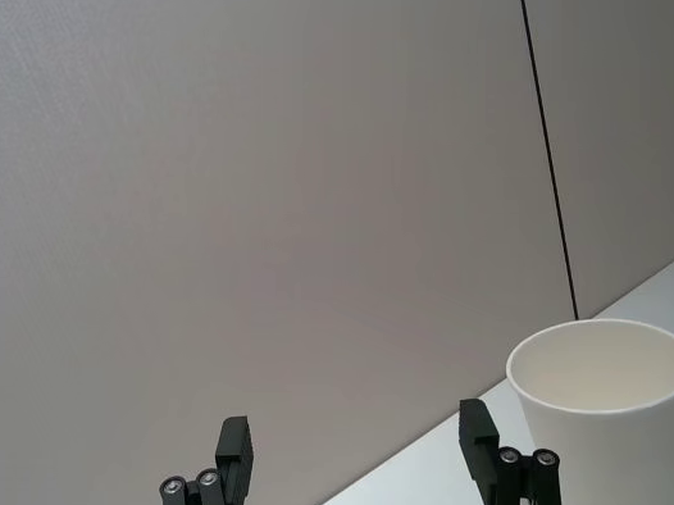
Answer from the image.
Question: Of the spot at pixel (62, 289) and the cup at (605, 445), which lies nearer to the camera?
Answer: The cup at (605, 445) is nearer the lens.

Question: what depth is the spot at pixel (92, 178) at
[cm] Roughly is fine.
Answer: 29 cm or so.

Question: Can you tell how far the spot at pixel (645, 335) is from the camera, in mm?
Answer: Depth: 277 mm.

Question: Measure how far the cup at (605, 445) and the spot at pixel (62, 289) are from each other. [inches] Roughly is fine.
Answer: They're about 12 in apart.

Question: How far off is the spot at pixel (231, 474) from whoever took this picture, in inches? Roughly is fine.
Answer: Estimated at 6 in.

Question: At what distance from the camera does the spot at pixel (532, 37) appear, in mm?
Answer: Its depth is about 434 mm.

